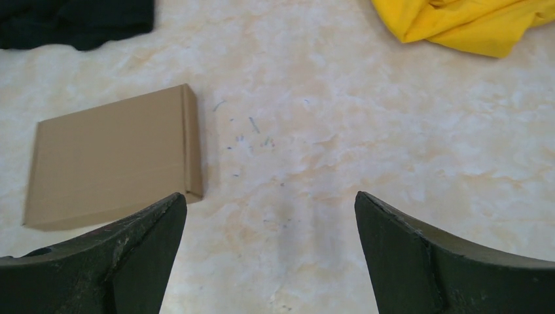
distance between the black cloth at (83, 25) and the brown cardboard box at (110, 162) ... 10 in
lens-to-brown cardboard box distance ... 12 in
